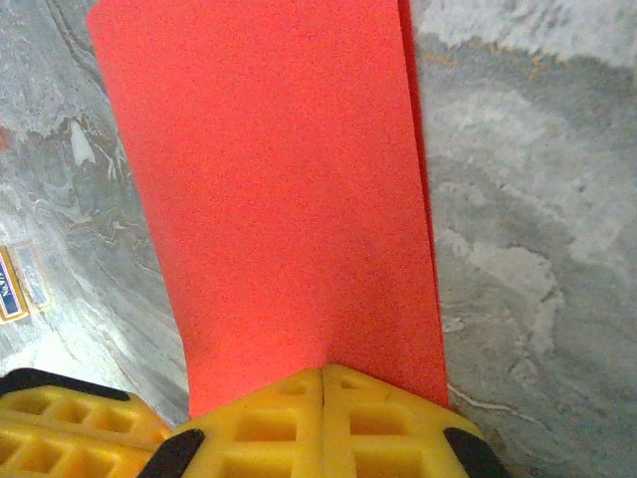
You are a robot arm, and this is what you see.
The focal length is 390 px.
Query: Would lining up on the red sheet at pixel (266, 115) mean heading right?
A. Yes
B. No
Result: B. No
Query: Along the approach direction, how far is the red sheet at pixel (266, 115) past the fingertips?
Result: 1.9cm
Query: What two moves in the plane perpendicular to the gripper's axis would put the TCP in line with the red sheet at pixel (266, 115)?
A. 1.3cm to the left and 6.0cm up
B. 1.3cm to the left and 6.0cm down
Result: A. 1.3cm to the left and 6.0cm up
